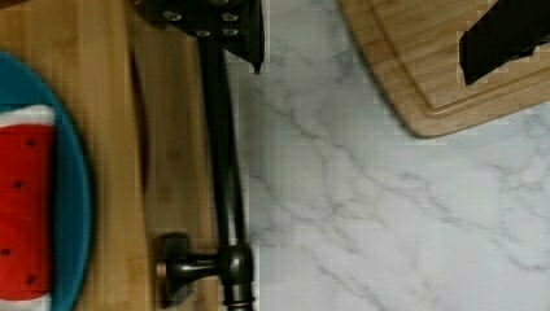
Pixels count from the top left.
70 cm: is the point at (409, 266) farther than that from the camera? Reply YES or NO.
NO

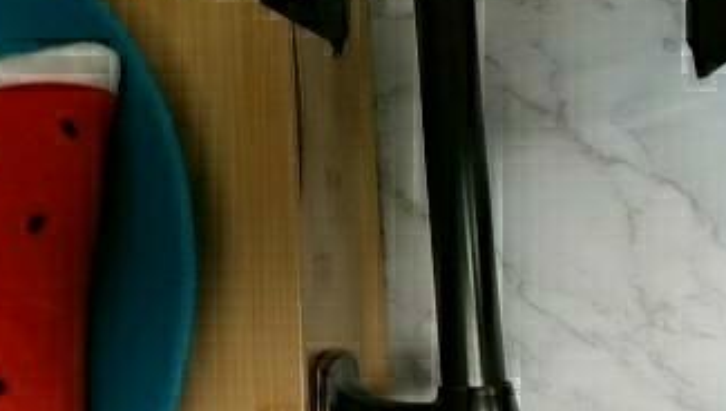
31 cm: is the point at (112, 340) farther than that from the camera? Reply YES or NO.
NO

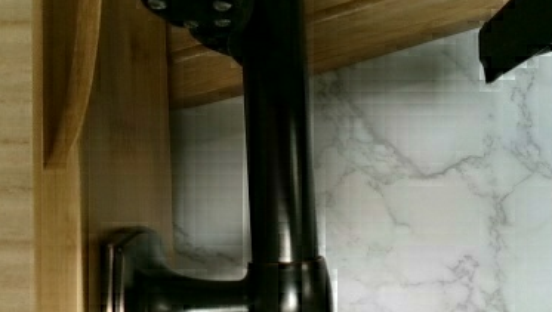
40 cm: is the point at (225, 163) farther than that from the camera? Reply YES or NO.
NO

